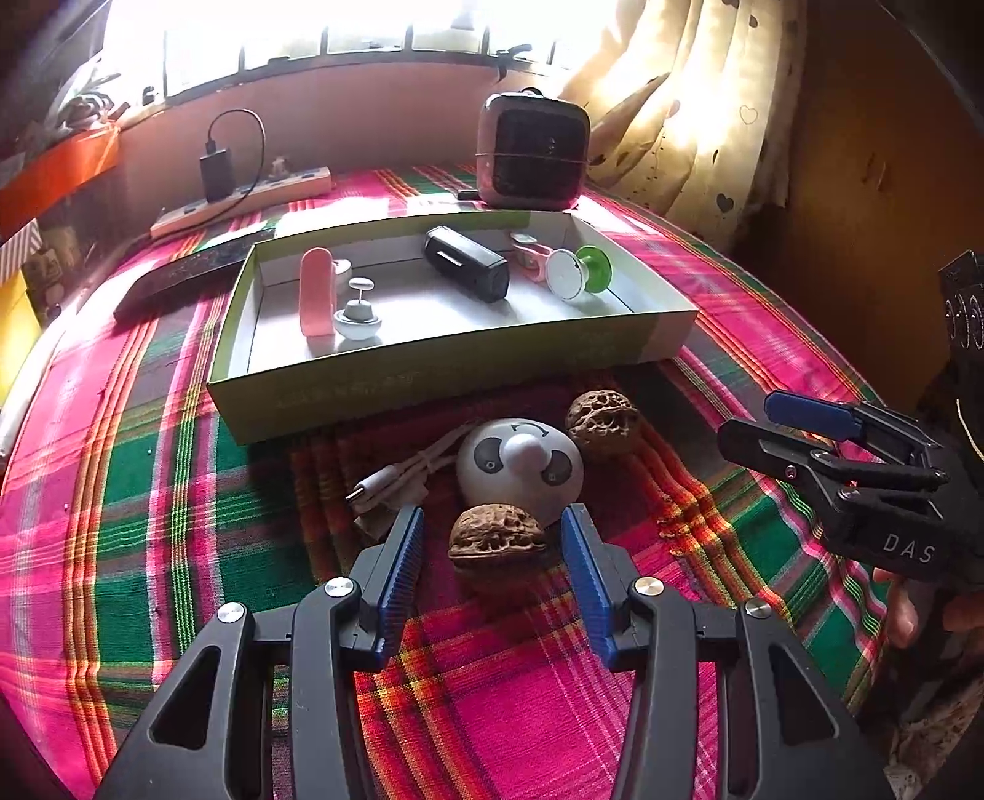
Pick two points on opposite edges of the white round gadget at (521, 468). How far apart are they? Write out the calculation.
Real size ≈ 4.6 cm
Edges: (458, 451), (582, 485)
Size in the image = √((582 − 458)² + (485 − 451)²) = 129 px
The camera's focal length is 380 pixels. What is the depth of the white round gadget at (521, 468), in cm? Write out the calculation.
Depth = focal length × real size / size in the image = 380 × 4.6 / 129 = 13.6 cm
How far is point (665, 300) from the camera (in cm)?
20.8
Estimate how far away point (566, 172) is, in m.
0.333
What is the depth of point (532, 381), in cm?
17.8
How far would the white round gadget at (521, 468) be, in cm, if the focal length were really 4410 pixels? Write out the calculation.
Depth = focal length × real size / size in the image = 4410 × 4.6 / 129 = 157.3 cm
